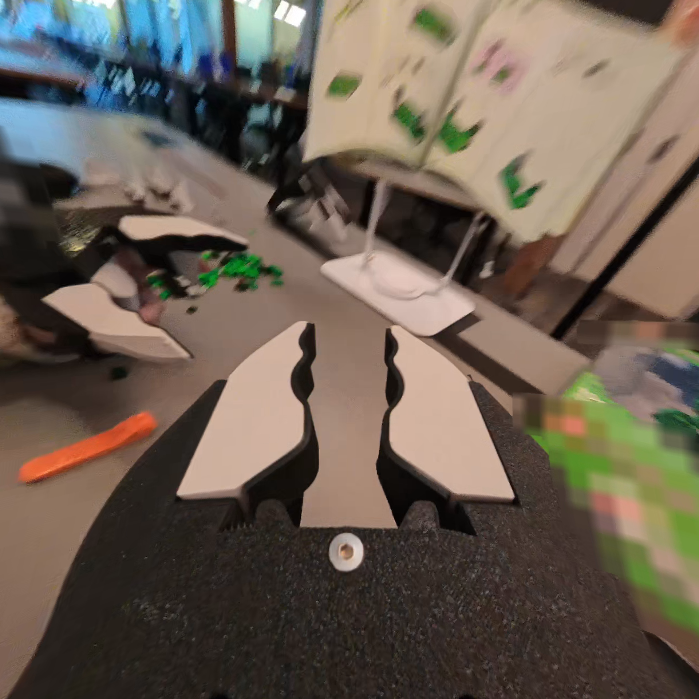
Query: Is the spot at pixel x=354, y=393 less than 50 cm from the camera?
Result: yes
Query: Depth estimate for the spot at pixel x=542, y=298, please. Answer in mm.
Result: 2474 mm
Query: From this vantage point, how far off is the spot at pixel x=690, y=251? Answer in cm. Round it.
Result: 251 cm
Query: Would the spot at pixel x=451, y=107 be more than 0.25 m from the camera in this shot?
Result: yes
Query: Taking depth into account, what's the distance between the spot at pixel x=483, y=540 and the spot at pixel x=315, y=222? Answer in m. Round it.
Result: 0.60 m
